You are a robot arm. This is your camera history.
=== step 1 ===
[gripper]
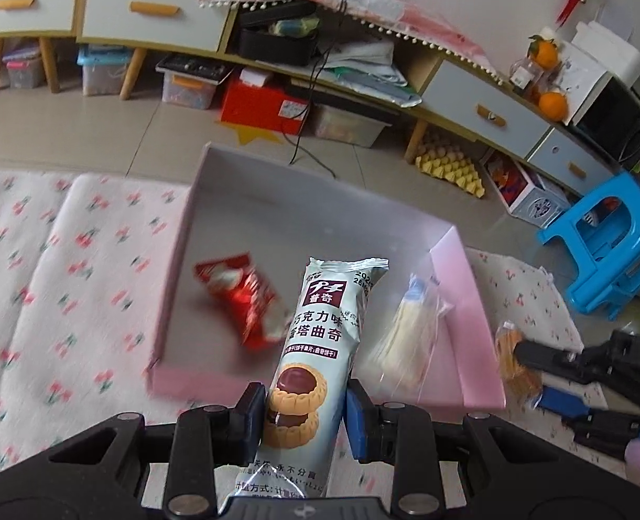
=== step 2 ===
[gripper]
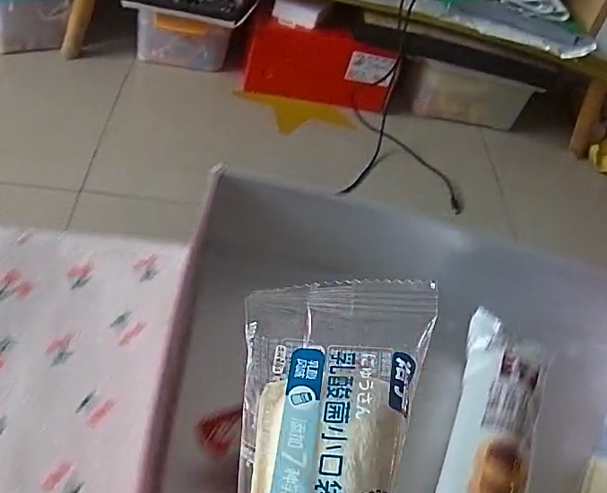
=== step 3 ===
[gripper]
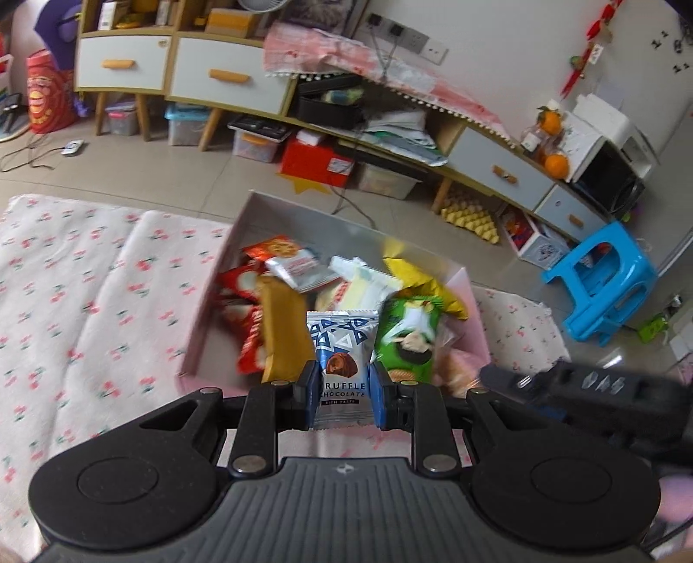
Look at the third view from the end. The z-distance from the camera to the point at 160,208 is 11.7 inches.
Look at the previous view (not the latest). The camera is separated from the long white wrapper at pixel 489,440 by 9.3 inches.
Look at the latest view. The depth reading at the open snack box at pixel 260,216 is 12.0 inches.
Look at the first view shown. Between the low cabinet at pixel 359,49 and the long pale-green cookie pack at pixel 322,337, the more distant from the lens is the low cabinet.
